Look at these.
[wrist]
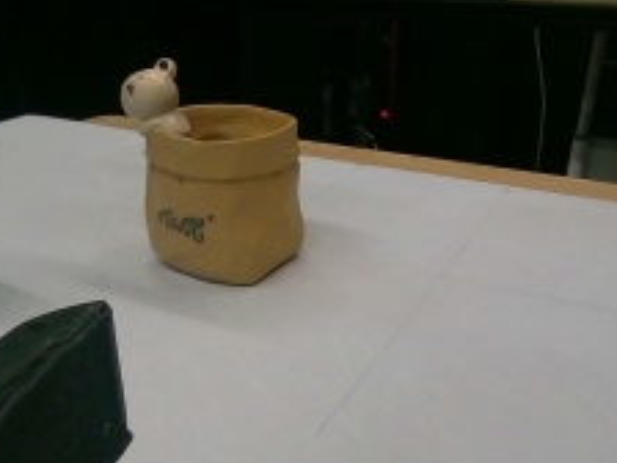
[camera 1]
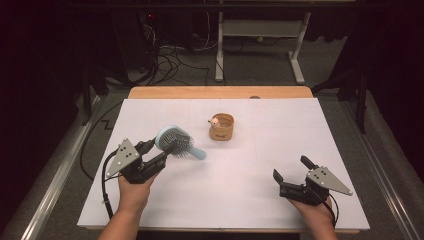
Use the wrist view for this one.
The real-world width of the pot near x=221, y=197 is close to 7.7 centimetres.
